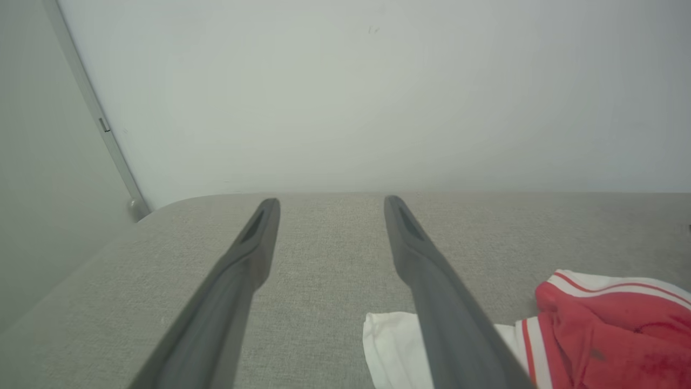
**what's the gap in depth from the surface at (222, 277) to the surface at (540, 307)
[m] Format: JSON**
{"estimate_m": 0.142}

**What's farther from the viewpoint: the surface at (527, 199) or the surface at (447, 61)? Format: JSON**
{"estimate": "surface at (447, 61)"}

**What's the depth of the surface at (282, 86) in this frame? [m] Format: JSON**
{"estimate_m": 0.553}

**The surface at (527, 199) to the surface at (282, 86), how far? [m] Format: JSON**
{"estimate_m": 0.494}

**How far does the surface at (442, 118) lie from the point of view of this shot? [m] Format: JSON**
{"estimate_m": 0.548}

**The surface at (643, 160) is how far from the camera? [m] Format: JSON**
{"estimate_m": 0.543}

